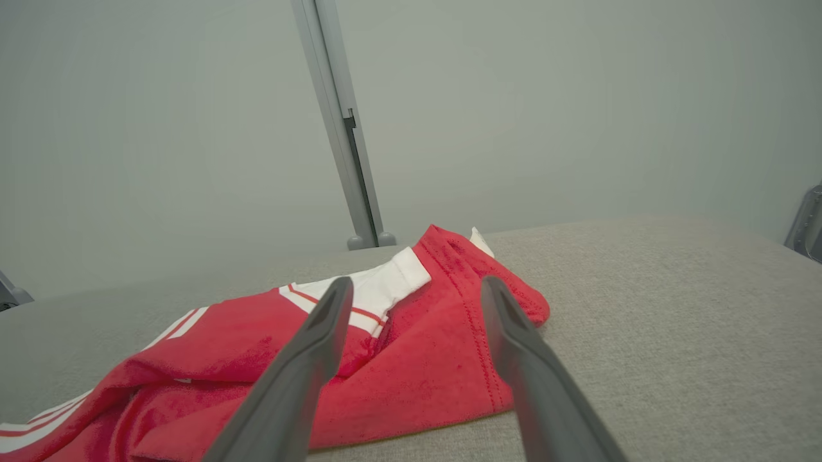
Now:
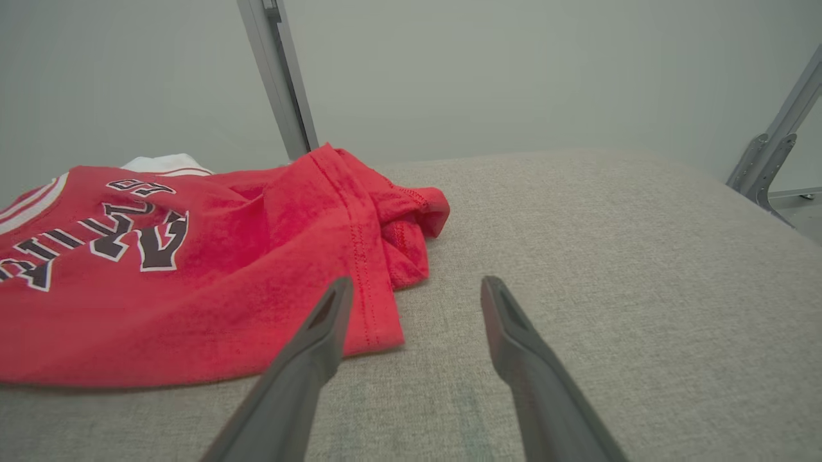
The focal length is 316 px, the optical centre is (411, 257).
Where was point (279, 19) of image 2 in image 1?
[354, 125]
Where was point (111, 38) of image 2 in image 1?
[223, 146]
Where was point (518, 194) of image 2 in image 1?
[574, 262]
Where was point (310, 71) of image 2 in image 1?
[376, 163]
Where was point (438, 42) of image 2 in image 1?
[484, 133]
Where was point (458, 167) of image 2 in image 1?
[514, 240]
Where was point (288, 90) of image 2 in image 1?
[357, 179]
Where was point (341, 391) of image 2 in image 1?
[447, 431]
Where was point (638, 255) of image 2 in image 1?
[696, 314]
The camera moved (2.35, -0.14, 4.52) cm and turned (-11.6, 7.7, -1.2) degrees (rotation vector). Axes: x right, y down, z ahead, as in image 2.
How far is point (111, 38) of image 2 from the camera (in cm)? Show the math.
Same point in image 1: (223, 146)
Lens distortion: too large to triangulate
Depth ≈ 46.4 cm
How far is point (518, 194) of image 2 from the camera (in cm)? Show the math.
Same point in image 1: (574, 262)
Lens distortion: small
Corrected for the turn = (574, 262) rotated by (11.6, -7.7, 1.2) degrees = (526, 202)
Disparity in x = 526 - 518 = 8 px, too small to triangulate
Depth ≈ 26.6 cm
